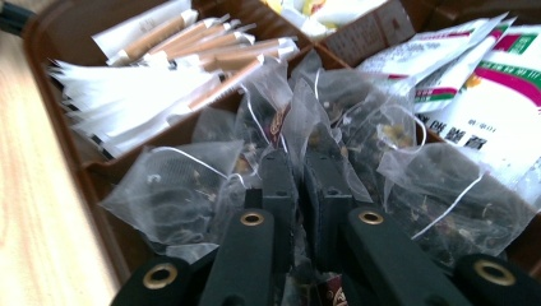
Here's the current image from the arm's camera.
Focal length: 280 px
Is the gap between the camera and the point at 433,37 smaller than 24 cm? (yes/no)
Yes
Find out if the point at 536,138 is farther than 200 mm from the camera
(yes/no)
No
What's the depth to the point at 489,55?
14.8 cm
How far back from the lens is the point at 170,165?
11.5 cm
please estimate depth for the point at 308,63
14.5 cm
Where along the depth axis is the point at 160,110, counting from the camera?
12.9 cm
